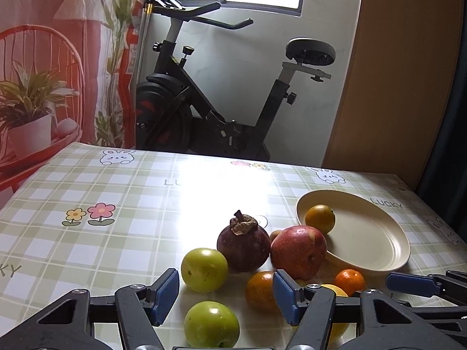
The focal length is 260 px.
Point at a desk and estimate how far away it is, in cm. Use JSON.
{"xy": [89, 242], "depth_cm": 29.5}
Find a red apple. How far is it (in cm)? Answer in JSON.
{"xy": [298, 253], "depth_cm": 26.2}
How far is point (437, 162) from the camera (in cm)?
56.1
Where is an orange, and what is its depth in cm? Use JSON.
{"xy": [260, 291], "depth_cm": 23.4}
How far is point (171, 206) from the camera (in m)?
0.381
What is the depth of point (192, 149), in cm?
130.6
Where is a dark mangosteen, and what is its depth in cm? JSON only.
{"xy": [243, 246], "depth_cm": 26.7}
